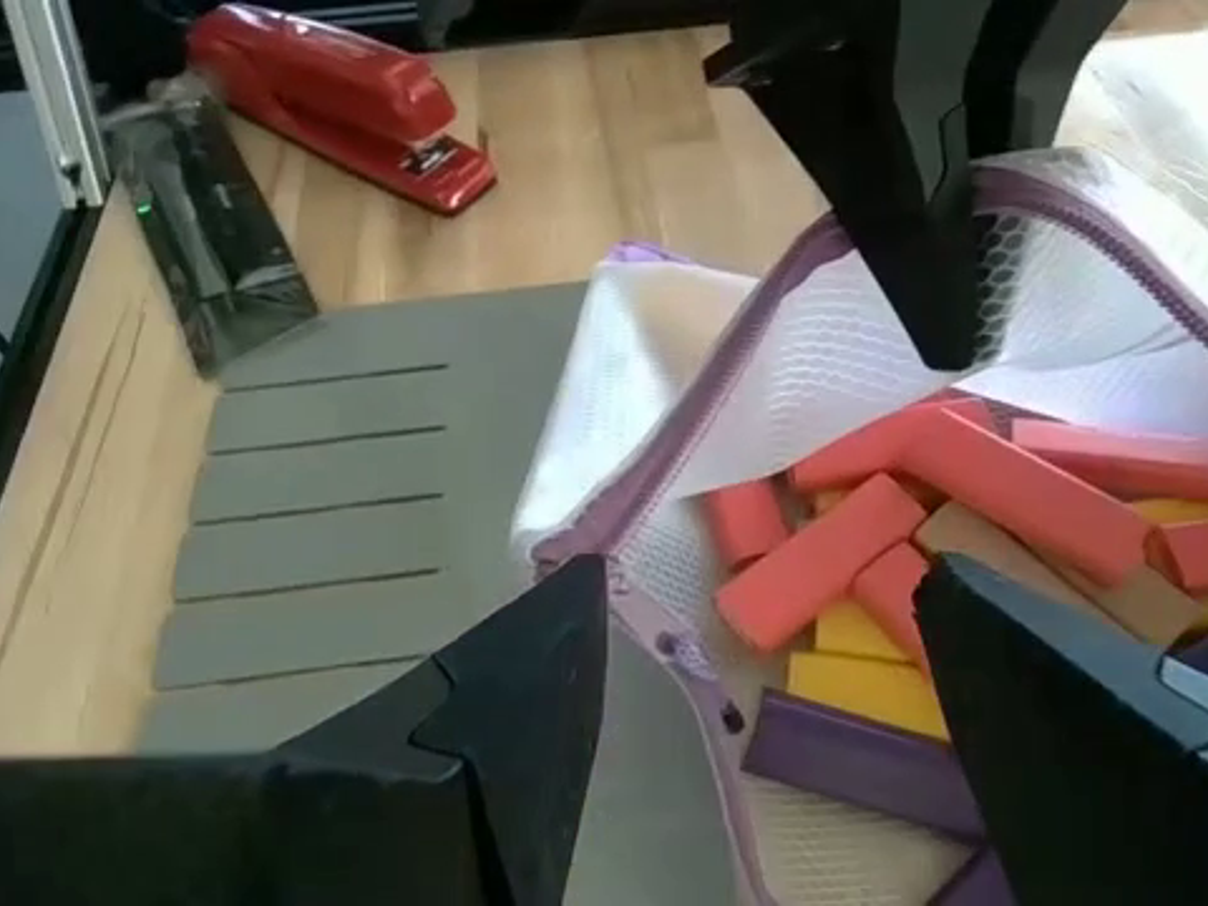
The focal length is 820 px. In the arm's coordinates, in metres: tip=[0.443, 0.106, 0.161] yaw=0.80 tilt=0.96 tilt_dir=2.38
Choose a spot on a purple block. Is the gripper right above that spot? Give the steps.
Purple block: pixel (831, 753)
Spot straight below the gripper: (747, 826)
Error right in the picture ≈ 0.025 m
Error up in the picture ≈ 0.017 m
Picture right, in the arm's axes = (cos(yaw), sin(yaw)) = (cos(0.80), sin(0.80)) = (0.697, 0.717)
Picture up, in the arm's axes = (-sin(yaw), cos(yaw)) = (-0.717, 0.697)
Move = error right · picture right + error up · picture up = 0.025 · (0.697, 0.717) + 0.017 · (-0.717, 0.697) = (0.005, 0.030) m
Target = tip + move = (0.443, 0.106) + (0.005, 0.030) = (0.448, 0.136) m
Length of the move = √(0.005² + 0.030²) = 0.030 m
Lined up (within 0.02 m)? 0.030 ≥ 0.02, so no
